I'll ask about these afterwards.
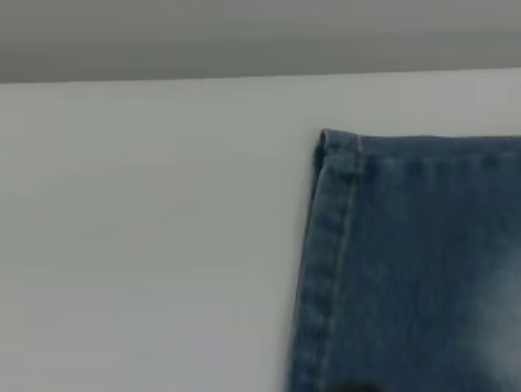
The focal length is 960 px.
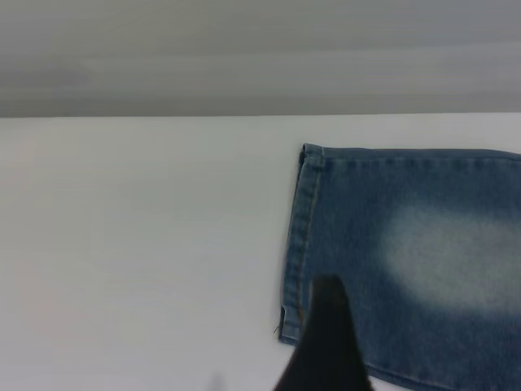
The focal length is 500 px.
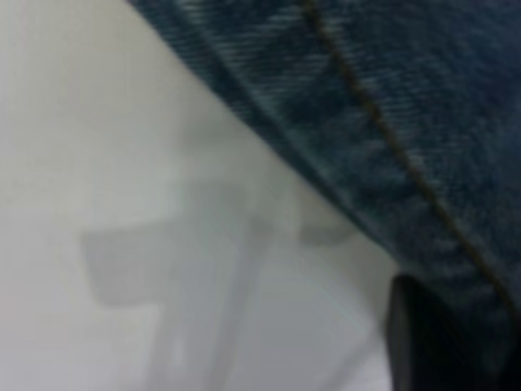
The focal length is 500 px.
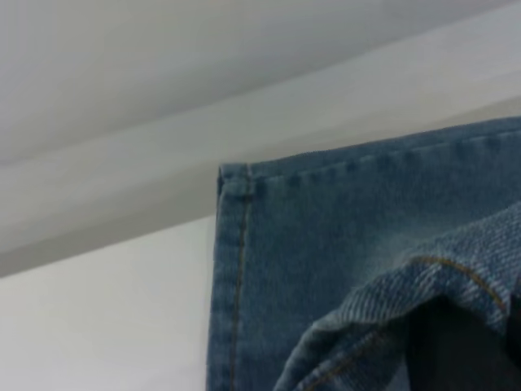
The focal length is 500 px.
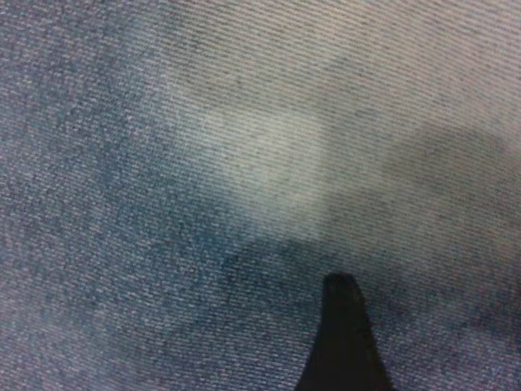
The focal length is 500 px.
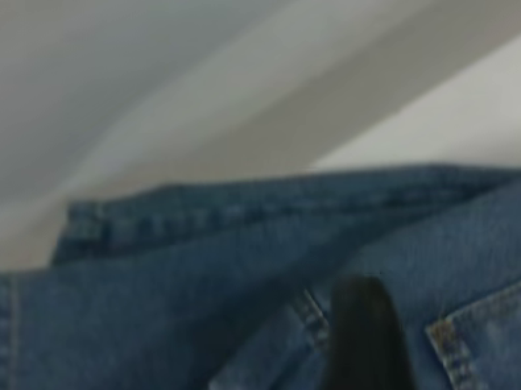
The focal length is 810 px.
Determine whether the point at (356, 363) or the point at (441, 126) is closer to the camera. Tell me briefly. the point at (356, 363)
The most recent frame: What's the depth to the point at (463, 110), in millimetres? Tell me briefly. 396 millimeters from the camera.
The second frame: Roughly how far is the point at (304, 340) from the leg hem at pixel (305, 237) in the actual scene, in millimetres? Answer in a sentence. It's about 360 millimeters.
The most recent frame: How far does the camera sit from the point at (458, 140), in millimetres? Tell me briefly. About 391 millimeters from the camera.
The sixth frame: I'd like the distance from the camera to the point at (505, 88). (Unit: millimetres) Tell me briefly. Roughly 398 millimeters from the viewpoint.
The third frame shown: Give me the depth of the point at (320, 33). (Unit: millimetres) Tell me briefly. 123 millimeters, roughly.
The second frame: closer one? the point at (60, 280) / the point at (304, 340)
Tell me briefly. The point at (304, 340), by the look of it.
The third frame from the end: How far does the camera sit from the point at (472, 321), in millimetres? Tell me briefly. Somewhere near 102 millimeters.
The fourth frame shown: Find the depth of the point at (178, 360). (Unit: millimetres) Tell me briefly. About 285 millimeters from the camera.
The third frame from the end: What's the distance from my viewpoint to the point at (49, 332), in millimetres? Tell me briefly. Roughly 298 millimeters from the viewpoint.
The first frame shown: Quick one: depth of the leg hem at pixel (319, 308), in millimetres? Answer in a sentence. It's 454 millimeters away.
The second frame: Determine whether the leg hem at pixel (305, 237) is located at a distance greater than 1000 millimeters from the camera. nope
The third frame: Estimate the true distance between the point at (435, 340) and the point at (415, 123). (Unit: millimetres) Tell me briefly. About 58 millimeters.
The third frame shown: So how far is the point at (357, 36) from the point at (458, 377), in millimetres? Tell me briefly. Straight line: 80 millimeters.
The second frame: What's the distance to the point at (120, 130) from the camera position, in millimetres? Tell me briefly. 504 millimeters or so.
